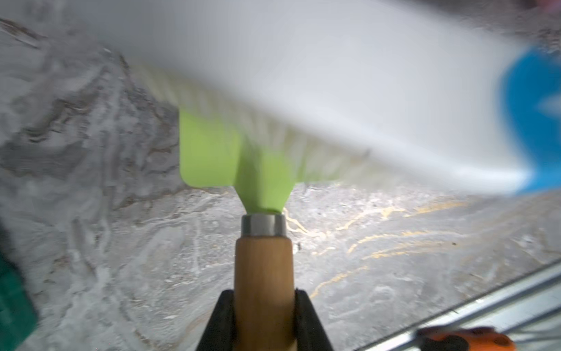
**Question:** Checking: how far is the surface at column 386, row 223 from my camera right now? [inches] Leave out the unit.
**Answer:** 9.2

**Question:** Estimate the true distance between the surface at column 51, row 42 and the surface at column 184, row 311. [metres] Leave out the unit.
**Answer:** 0.275

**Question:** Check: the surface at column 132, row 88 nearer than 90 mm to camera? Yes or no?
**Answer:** no

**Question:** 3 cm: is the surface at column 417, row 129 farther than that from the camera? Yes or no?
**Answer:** yes

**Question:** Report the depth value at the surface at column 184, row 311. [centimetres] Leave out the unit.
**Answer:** 23.7

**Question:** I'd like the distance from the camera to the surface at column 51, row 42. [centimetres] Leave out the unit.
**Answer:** 20.2

